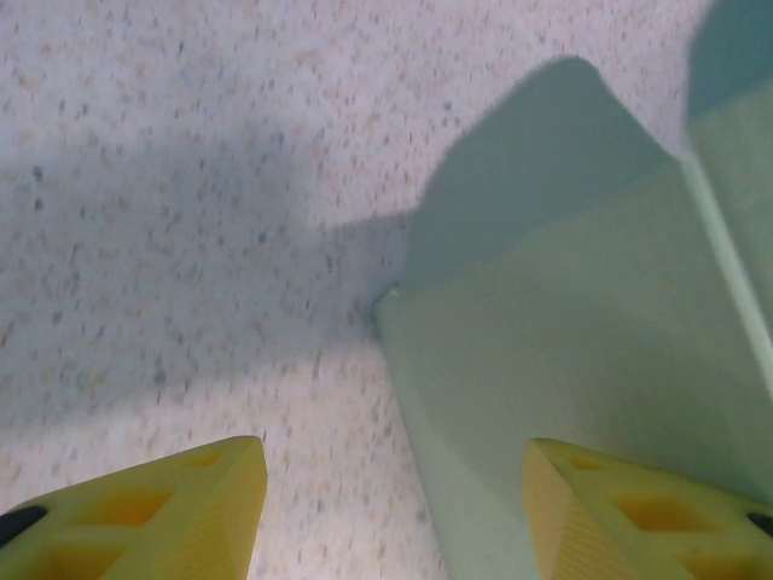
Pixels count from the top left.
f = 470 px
- what in-plane offset gets the end effector aligned with the paper box at [580, 338] in the wrist cam view
Reply in plain English.
- Shift it 0.037 m to the right and 0.022 m up.
- Determine the axial distance between the fingertips and the paper box at [580, 338]. Reply in plain English.
- The paper box at [580, 338] is 0.011 m ahead.
